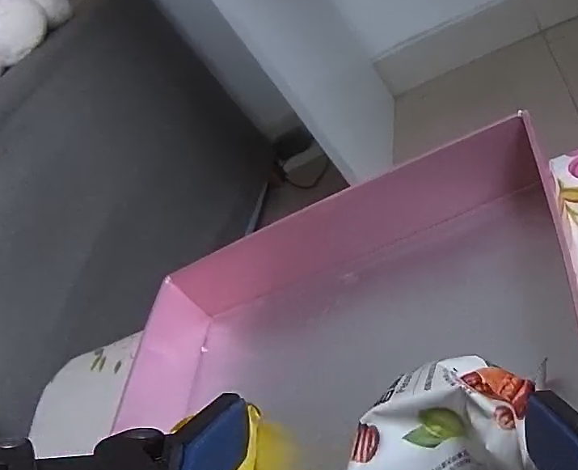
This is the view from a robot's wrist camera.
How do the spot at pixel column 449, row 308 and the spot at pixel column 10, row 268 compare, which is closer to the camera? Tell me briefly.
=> The spot at pixel column 449, row 308.
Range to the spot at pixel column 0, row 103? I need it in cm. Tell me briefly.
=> 69.8 cm or so.
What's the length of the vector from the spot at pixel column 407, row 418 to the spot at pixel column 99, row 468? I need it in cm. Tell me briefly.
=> Approximately 12.4 cm.
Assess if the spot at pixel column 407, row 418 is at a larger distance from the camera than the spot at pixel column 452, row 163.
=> No
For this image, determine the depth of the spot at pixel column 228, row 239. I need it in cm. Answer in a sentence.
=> The depth is 100.9 cm.
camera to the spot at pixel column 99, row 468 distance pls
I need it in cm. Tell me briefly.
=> Depth: 8.8 cm.
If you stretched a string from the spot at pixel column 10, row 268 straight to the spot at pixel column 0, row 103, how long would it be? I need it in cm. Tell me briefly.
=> 21.7 cm
